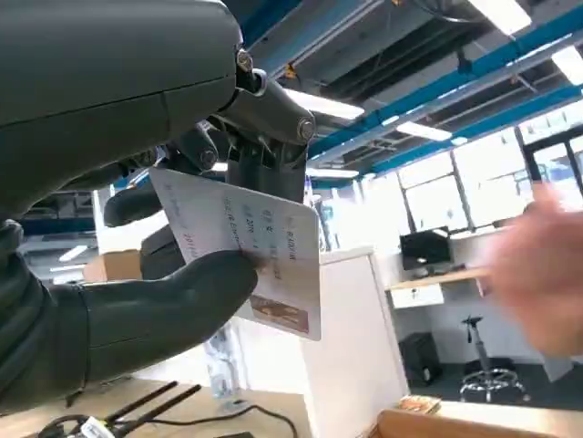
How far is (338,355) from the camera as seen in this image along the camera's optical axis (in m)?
0.53

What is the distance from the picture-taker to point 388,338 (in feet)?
1.95

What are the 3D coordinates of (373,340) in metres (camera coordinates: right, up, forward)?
(0.121, -0.181, 0.576)

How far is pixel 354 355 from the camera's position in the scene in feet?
1.80

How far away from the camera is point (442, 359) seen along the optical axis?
245.0 cm

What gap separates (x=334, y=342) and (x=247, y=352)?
381 mm

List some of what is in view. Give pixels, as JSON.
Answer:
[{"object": "card", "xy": [291, 265]}]

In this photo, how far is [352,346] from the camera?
1.806ft

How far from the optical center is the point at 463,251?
7.918 ft

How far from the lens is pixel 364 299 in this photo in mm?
585

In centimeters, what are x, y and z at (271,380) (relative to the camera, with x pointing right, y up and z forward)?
(-4.1, -33.7, 81.0)

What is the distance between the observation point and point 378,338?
0.58 meters

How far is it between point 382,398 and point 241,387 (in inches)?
15.95
